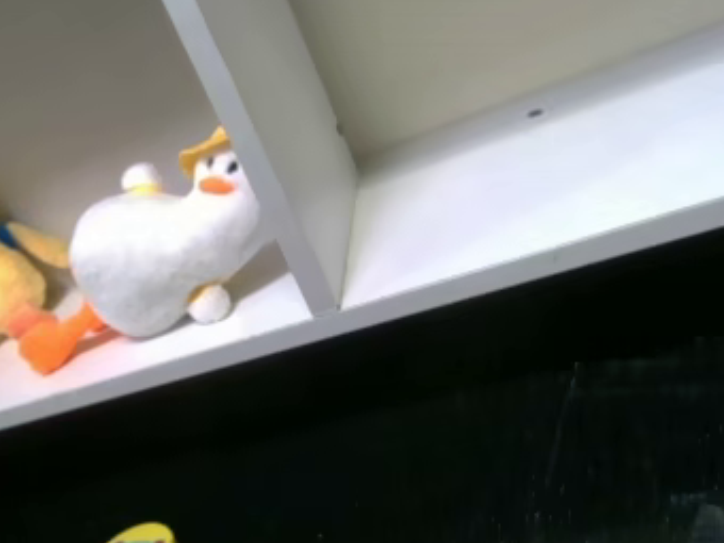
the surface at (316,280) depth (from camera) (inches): 12.2
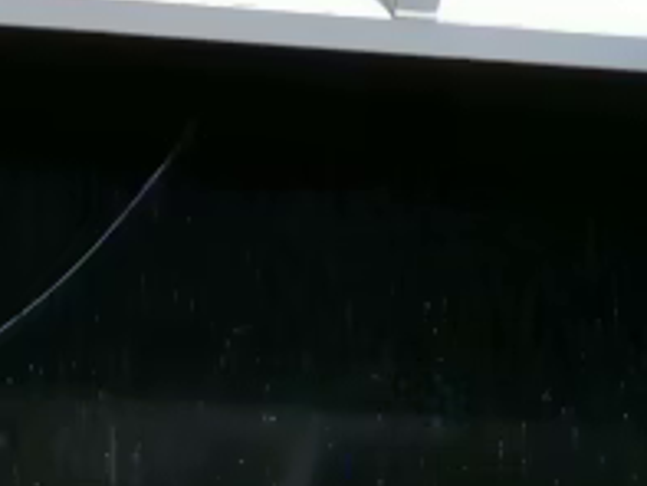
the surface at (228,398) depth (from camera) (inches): 12.2
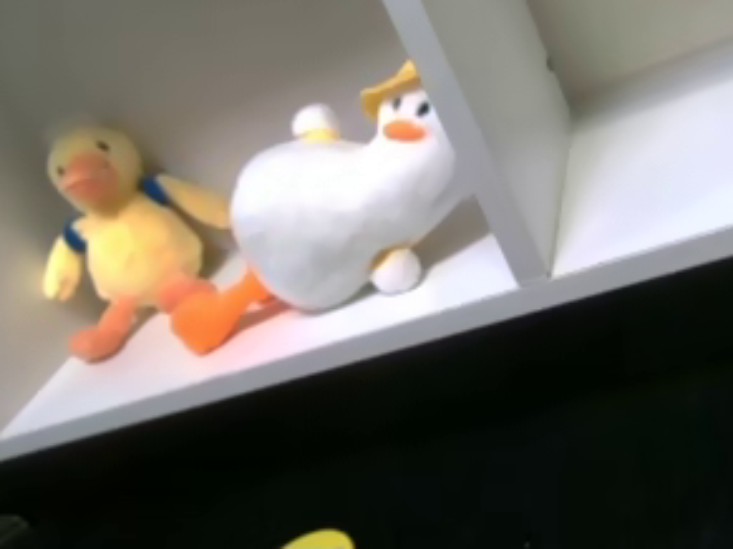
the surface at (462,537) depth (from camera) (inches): 13.5
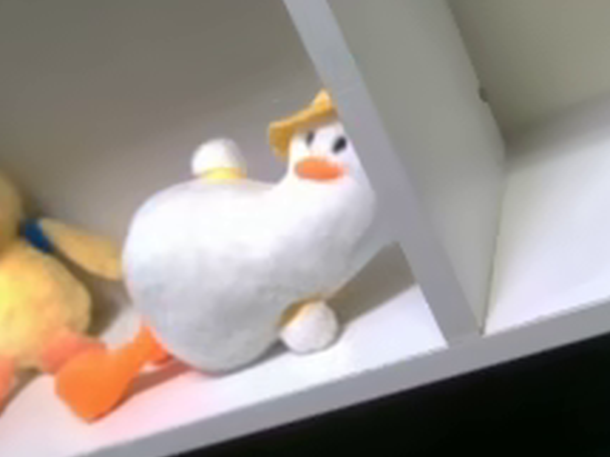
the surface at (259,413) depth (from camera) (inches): 13.5
